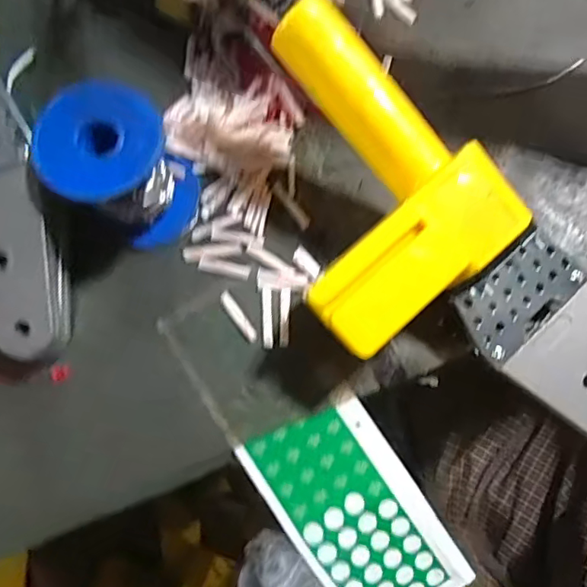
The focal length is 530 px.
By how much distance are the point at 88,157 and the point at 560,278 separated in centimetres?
24.6

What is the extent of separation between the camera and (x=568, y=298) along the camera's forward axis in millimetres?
267

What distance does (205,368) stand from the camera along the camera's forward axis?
29.9 cm

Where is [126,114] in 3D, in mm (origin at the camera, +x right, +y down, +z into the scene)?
(-81, -88, 287)

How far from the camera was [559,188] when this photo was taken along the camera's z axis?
304 mm

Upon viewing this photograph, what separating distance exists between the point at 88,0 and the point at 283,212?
205mm

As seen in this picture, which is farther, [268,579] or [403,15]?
[403,15]

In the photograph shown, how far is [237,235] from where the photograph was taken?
0.320 metres

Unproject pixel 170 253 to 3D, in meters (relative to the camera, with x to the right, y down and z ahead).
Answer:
(-0.069, -0.022, 0.321)

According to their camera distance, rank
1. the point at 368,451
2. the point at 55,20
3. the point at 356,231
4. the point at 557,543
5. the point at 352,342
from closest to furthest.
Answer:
the point at 352,342 → the point at 368,451 → the point at 356,231 → the point at 557,543 → the point at 55,20

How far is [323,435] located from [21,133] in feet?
0.720

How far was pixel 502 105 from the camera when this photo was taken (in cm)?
32.5

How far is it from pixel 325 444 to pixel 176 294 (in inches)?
4.75

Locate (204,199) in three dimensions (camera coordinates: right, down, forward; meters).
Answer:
(-0.051, -0.055, 0.330)

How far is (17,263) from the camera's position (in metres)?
0.296

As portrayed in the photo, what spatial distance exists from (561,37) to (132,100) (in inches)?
10.35

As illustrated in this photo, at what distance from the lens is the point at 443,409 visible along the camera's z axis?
0.458 meters

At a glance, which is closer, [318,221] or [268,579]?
[268,579]

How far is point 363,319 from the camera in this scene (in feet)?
0.802

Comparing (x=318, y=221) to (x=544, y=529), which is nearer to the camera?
(x=318, y=221)

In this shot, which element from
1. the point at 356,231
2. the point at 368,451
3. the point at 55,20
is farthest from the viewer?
the point at 55,20

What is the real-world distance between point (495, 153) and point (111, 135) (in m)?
0.214

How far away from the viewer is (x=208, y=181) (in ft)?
1.098
